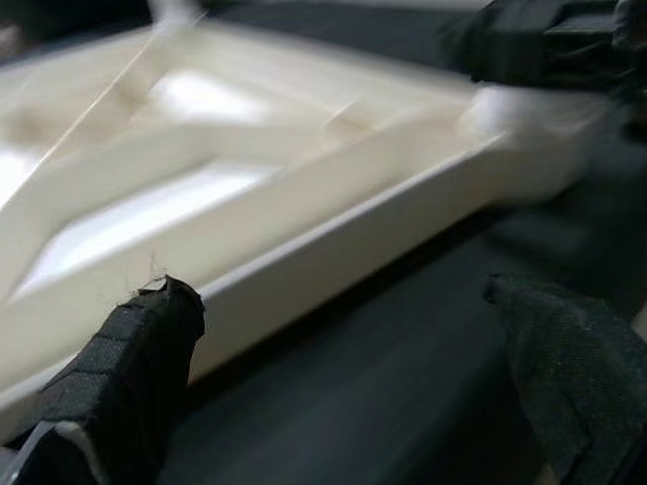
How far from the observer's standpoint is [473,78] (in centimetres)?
20.4

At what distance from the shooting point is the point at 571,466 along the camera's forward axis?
0.07m

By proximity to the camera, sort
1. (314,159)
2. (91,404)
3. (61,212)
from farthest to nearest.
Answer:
(61,212) → (314,159) → (91,404)

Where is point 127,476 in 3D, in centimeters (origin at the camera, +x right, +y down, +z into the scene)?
(-2.9, 3.5, 6.7)

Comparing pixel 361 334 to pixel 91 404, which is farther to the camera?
pixel 361 334

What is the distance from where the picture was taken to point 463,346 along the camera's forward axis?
0.571 ft

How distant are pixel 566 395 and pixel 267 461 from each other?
0.362 feet

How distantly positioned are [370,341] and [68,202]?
19.3 centimetres

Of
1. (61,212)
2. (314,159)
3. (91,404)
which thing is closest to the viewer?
(91,404)

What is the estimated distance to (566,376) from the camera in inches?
3.01

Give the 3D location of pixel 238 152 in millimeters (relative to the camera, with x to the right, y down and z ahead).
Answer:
(-54, -56, 292)

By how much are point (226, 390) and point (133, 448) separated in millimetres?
112

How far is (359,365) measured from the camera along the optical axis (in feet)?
0.58

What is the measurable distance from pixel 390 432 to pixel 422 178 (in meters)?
0.10

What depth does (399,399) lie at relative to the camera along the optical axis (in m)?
0.16

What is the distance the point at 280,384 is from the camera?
0.578 ft

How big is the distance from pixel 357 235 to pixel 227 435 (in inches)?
3.46

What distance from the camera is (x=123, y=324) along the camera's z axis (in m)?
0.08

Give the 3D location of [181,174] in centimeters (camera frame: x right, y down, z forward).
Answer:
(-8.9, -4.2, 29.0)

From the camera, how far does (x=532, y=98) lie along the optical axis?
0.20 metres

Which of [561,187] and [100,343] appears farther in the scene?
[561,187]

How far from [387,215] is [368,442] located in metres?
0.08
